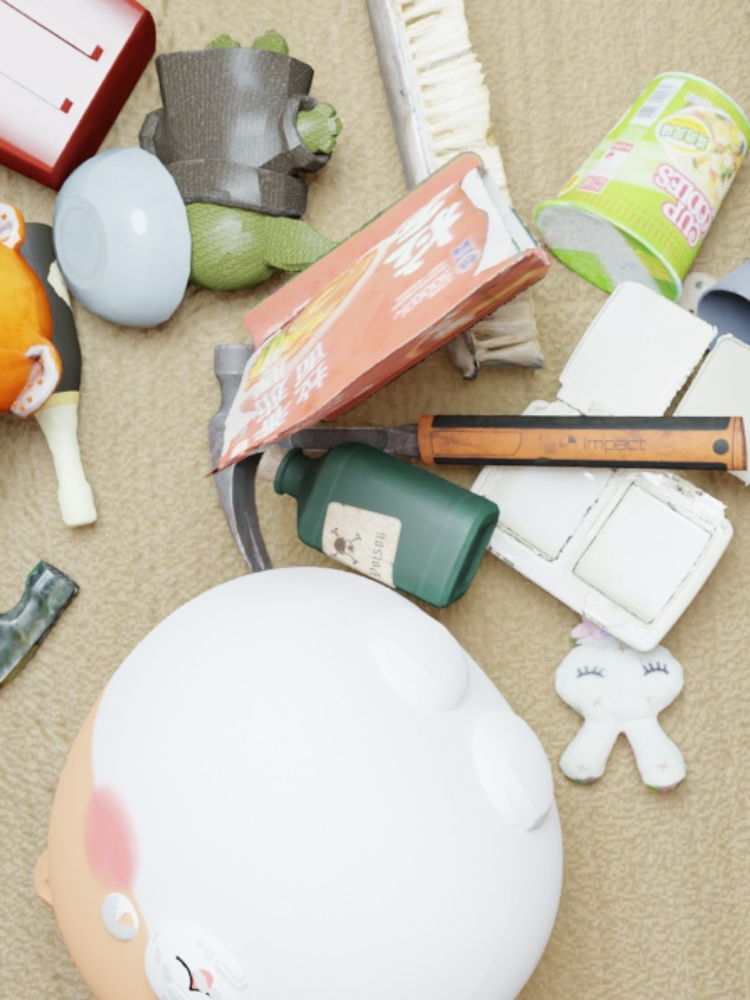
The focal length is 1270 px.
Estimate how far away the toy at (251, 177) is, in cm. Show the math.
Edge pixels: (225, 34), (225, 291)
True size ~ 15.3 cm
Size in pixels = 291 - 34 = 257 px
Distance = focal length * true size / size in pixels = 1270 * 15.3 / 257 = 75.6 cm
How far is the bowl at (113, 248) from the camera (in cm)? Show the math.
Edge pixels: (121, 147), (121, 326)
True size ~ 10.5 cm
Size in pixels = 326 - 147 = 179 px
Distance = focal length * true size / size in pixels = 1270 * 10.5 / 179 = 74.5 cm
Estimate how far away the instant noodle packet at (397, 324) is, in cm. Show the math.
Edge pixels: (214, 468), (535, 241)
True size ~ 18.8 cm
Size in pixels = sqrt((535 - 214)**2 + (468 - 241)**2) = 393 px
Distance = focal length * true size / size in pixels = 1270 * 18.8 / 393 = 60.8 cm
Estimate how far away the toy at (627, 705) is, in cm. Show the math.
Edge pixels: (586, 618), (586, 784)
True size ~ 10.0 cm
Size in pixels = 784 - 618 = 166 px
Distance = focal length * true size / size in pixels = 1270 * 10.0 / 166 = 76.5 cm
